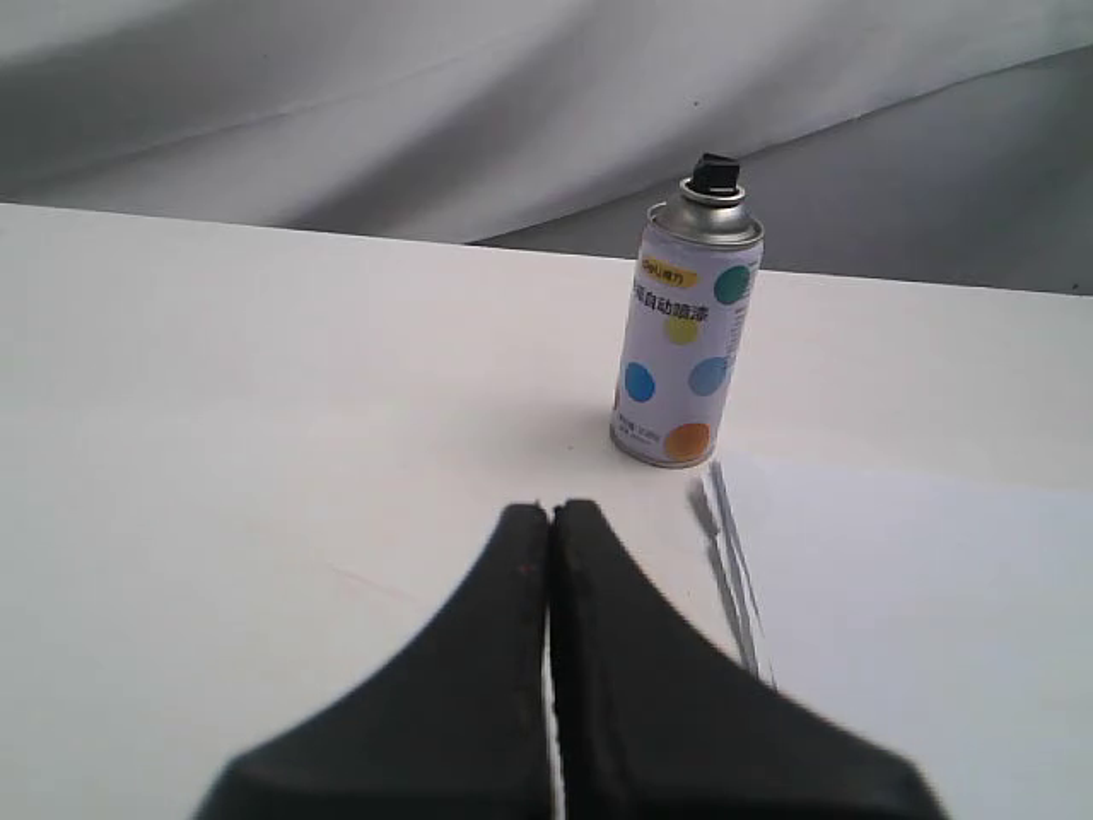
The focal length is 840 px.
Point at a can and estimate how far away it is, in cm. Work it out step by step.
Position in the image: (687, 327)
Edge pixels: (648, 464), (724, 157)
Size in the image = sqrt((724 - 648)^2 + (464 - 157)^2) = 316 px
True size ≈ 16.3 cm
Distance from the camera = focal length * true size / size in the image = 840 * 16.3 / 316 = 43.3 cm
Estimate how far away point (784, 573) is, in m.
0.383
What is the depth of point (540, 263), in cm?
67.8
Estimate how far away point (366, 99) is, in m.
0.870
